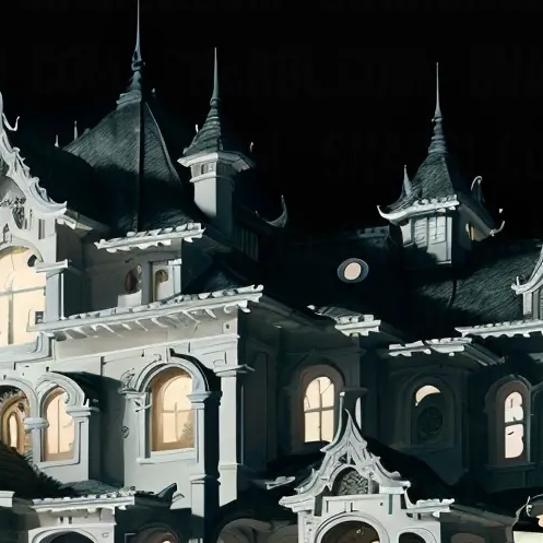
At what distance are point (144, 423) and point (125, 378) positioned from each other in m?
1.17

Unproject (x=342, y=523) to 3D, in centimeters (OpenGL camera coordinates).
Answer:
(141, -498, -2835)

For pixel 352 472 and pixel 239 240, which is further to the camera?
pixel 239 240

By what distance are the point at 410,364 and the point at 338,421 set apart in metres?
2.22

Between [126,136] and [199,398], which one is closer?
[199,398]

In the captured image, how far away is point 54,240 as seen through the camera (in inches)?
1258

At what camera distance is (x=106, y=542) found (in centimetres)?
2897

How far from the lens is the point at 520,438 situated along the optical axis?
31955 millimetres

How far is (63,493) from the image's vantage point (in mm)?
29995

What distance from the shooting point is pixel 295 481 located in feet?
96.6

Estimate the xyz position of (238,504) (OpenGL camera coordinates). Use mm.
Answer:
(-658, -4715, -29029)

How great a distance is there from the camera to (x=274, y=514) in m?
29.4

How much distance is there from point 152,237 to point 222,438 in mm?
4915

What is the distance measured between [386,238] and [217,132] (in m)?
5.14

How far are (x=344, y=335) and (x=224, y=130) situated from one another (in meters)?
6.03

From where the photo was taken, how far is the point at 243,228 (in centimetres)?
3527

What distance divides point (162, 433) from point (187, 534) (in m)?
2.57

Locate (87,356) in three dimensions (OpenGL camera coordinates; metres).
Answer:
(-4.08, -1.89, -31.87)

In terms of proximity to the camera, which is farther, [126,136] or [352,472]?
[126,136]

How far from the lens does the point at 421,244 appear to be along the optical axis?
118ft

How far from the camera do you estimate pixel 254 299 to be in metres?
29.5
